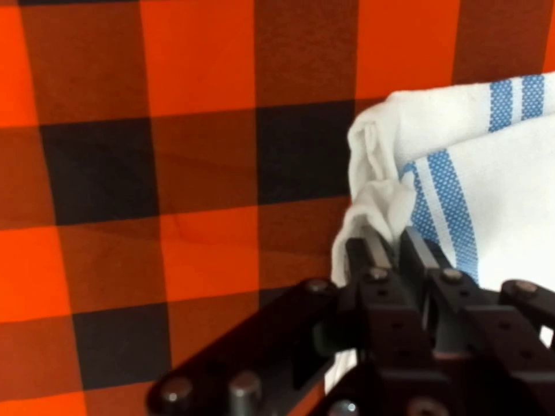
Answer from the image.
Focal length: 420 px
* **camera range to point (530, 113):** 6.5 inches.
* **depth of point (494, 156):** 6.5 inches.
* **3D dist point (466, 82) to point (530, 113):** 1.1 inches.
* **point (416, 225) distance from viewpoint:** 6.6 inches.
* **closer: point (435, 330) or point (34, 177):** Point (435, 330).
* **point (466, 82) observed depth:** 6.7 inches.
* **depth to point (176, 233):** 7.2 inches.
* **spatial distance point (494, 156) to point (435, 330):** 3.2 inches.
